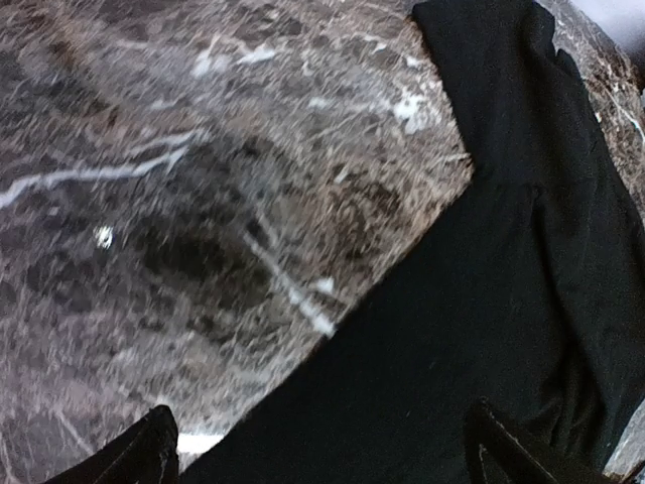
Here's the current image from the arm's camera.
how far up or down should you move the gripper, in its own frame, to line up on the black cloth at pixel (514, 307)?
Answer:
1.4 in down.
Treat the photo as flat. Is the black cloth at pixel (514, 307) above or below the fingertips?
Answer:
Above.
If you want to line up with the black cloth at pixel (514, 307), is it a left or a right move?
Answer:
Right.
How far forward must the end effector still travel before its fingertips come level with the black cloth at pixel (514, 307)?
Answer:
4.3 in.
